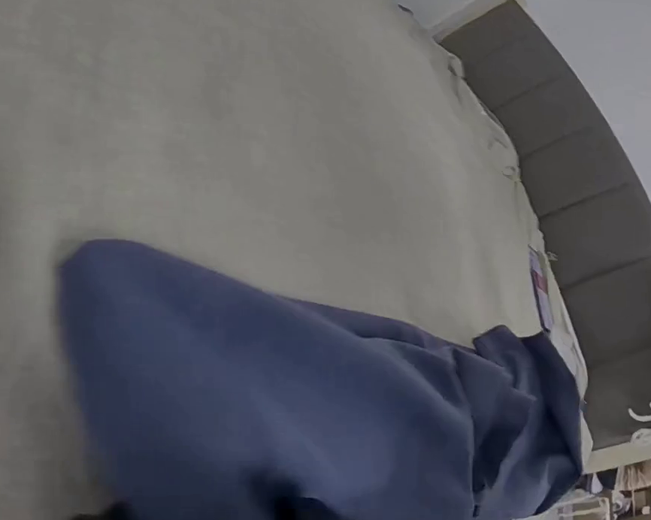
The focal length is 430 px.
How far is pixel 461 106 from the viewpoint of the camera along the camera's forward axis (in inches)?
32.28

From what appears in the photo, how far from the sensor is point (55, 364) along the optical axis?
0.09 meters

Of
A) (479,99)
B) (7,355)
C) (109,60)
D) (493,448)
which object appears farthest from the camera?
(479,99)

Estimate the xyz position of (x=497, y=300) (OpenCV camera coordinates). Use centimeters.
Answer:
(19.8, 4.1, 47.0)

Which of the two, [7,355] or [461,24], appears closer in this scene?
[7,355]

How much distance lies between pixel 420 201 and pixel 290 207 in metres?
0.19

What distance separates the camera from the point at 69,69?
121mm

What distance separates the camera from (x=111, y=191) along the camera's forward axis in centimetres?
11.8

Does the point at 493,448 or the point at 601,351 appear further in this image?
the point at 601,351

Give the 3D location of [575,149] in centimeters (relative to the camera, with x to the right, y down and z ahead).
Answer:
(57.6, -25.9, 86.9)

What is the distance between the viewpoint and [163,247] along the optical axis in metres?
0.13

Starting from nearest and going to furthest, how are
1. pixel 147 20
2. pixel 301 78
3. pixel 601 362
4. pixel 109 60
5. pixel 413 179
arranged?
pixel 109 60, pixel 147 20, pixel 301 78, pixel 413 179, pixel 601 362

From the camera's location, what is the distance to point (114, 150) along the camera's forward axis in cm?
12.5

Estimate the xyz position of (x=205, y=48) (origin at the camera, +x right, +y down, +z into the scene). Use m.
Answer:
(-0.054, -0.107, 0.191)

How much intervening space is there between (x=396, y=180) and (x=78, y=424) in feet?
0.94

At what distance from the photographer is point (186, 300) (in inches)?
4.47

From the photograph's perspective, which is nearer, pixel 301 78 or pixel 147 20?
pixel 147 20

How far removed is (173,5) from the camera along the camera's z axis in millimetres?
186

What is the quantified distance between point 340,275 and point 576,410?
219mm

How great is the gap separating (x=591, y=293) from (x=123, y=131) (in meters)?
0.90

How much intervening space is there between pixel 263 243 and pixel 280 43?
0.552 feet

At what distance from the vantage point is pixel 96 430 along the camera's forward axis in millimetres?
88

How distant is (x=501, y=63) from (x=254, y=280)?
44.74 inches
